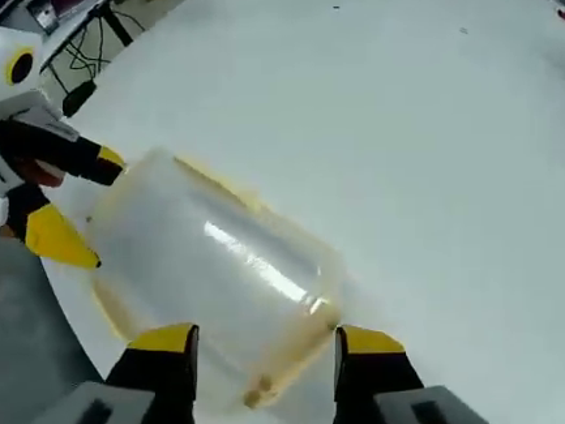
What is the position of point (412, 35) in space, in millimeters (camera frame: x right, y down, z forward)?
(185, -235, 289)

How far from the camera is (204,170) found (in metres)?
0.269

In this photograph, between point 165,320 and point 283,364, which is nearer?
point 283,364

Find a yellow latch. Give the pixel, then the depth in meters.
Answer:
[279,369], 0.176 meters

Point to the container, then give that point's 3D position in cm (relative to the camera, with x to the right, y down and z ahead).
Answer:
(208, 278), at (-6.1, 5.6, 21.8)

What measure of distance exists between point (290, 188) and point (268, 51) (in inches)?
8.93

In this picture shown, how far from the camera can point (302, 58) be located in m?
0.311

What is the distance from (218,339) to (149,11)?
4.397m

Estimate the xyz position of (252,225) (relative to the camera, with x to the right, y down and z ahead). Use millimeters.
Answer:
(-25, 11, 230)

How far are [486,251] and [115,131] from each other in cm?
47.7

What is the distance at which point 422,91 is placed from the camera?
24.7 cm

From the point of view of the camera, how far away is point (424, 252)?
18.7 centimetres

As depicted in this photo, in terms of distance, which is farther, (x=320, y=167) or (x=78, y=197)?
(x=78, y=197)

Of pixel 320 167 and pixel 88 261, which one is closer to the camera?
pixel 88 261

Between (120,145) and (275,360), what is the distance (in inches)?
13.18

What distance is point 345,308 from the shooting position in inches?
7.30

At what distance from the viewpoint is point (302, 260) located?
20.8cm

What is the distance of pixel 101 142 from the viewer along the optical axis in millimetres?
349

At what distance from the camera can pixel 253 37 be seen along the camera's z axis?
1.195 feet
